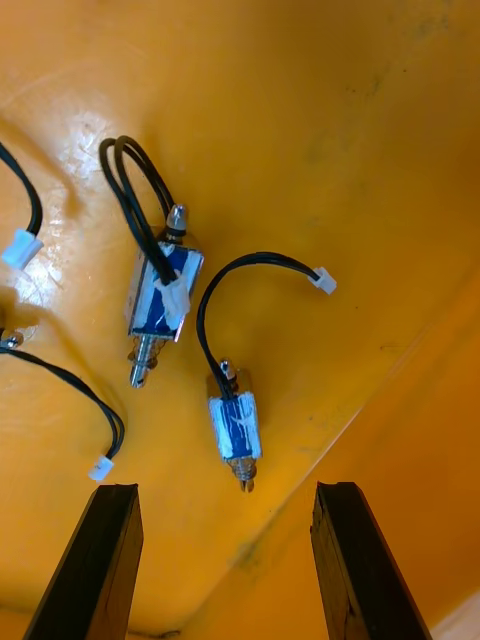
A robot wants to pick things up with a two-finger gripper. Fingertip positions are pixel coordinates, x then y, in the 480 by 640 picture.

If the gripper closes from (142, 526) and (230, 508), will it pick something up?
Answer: No

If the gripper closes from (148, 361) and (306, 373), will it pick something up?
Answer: No

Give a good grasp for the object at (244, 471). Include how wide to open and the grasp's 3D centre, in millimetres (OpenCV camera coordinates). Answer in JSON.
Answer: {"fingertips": [[187, 436], [287, 415]], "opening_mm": 38, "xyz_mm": [3, 43, 145]}

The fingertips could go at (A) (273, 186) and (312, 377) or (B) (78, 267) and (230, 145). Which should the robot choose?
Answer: B

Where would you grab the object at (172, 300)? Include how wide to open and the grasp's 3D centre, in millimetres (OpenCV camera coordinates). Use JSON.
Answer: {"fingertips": [[99, 235], [201, 182]], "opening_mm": 30, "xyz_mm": [-21, -26, 102]}

